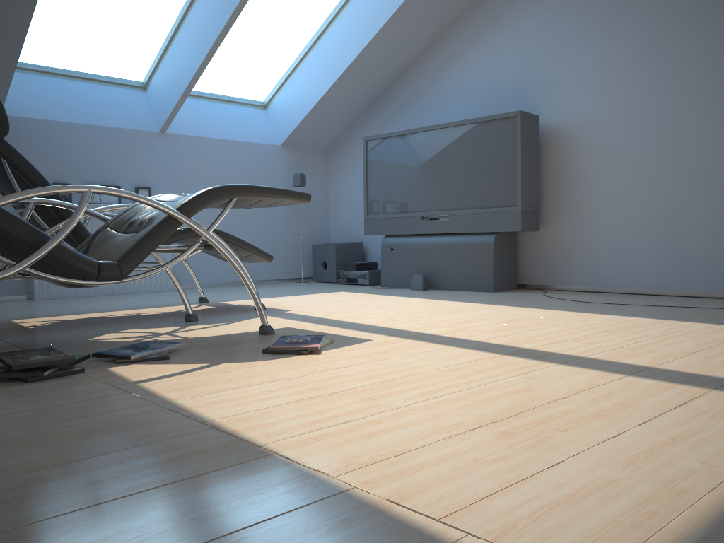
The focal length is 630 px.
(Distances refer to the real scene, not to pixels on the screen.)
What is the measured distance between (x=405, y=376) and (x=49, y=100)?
15.6 feet

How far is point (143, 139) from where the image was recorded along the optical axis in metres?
5.82

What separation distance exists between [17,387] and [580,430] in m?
1.65

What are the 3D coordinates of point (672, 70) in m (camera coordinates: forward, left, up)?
(4.47, -2.21, 1.43)

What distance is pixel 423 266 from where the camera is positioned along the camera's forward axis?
5.60 metres

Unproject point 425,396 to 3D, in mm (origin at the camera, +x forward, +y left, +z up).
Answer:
(1740, -178, -346)

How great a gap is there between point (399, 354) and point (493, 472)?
1.23 metres

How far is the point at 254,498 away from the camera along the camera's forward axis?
106 cm

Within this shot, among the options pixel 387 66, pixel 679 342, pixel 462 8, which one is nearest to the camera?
pixel 679 342

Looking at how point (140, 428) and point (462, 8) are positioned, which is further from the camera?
point (462, 8)

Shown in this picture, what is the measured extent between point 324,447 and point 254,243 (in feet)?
18.0

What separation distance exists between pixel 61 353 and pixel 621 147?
4149 millimetres

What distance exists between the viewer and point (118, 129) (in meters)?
5.67

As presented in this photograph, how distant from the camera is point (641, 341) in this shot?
8.48ft

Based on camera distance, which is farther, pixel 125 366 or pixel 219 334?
pixel 219 334

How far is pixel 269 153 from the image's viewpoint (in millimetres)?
6761

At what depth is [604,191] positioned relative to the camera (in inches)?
192

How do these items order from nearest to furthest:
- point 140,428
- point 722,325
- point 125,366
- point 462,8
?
point 140,428 → point 125,366 → point 722,325 → point 462,8

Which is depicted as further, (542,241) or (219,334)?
(542,241)

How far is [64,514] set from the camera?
1012 millimetres

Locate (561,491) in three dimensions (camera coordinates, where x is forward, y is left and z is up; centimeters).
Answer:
(107, -34, -38)

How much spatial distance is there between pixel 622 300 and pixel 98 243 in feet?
10.9

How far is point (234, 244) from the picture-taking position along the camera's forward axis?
4.04 meters
